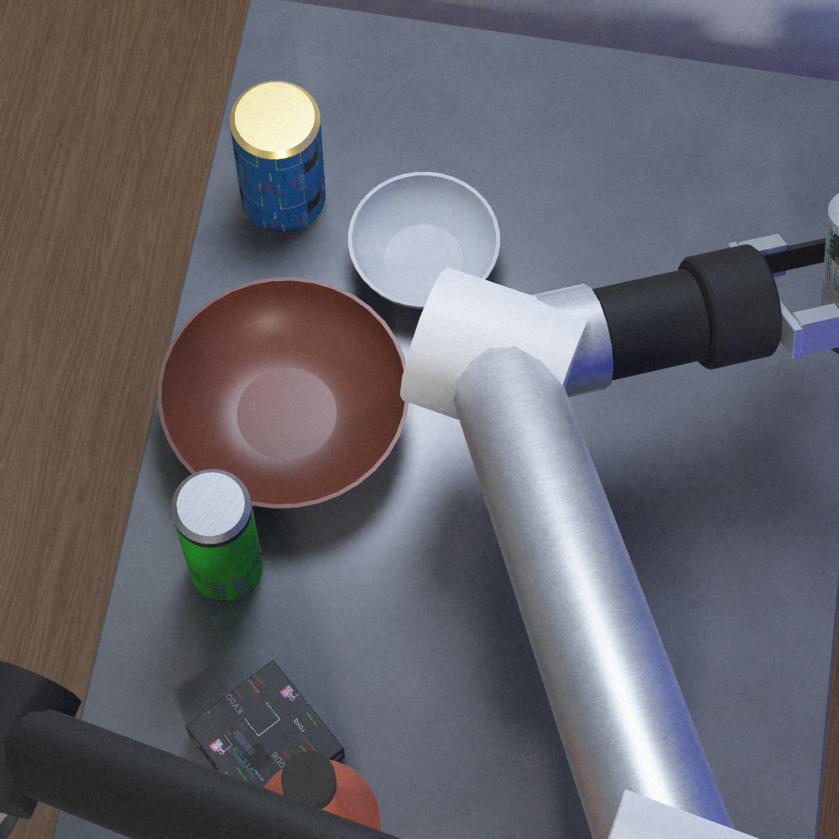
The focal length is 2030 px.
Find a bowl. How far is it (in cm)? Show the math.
Pixel: (284, 390)
Edge pixels: (177, 333), (392, 447)
Size in the image = sqrt((392 - 177)^2 + (447 - 333)^2) = 243 px
Physical size: about 18.0 cm
Depth = focal length * physical size / size in the image = 2030 * 18.0 / 243 = 150.4 cm
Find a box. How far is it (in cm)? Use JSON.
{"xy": [261, 728], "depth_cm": 139.3}
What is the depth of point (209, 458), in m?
1.480
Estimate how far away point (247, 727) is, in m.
1.393
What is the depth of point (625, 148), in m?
1.604
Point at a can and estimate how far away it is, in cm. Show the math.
Pixel: (217, 534)
Edge pixels: (180, 545), (255, 526)
Size in the image = sqrt((255 - 180)^2 + (545 - 526)^2) = 77 px
Physical size: about 5.1 cm
Depth = focal length * physical size / size in the image = 2030 * 5.1 / 77 = 134.5 cm
